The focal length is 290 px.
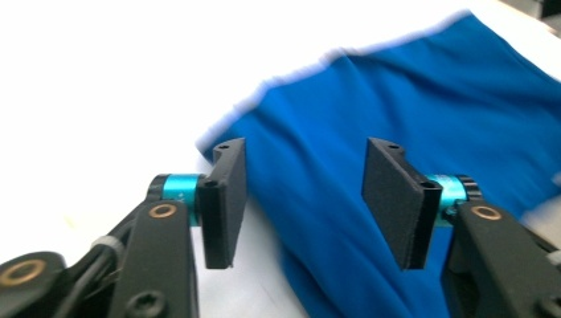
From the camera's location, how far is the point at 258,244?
0.150 m

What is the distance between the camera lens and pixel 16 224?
0.135 meters

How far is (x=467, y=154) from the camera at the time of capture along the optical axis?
0.729 feet

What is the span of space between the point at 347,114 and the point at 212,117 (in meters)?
0.098

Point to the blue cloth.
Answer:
(369,133)

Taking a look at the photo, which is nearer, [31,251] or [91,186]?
[31,251]

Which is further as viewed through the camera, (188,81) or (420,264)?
(188,81)

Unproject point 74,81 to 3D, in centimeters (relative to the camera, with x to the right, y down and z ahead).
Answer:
(-14.1, -5.3, 19.5)

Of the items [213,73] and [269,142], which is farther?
[213,73]

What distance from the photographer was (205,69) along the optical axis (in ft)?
0.743

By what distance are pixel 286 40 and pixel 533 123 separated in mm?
236

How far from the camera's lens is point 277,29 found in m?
0.280

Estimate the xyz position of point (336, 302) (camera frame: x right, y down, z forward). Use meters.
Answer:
(0.027, 0.070, 0.140)

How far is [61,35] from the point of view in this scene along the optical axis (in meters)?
0.222

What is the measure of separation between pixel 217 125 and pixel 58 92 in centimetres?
10.6

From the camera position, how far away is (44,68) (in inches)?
7.82

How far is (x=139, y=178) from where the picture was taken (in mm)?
161

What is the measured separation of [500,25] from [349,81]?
1.018 ft
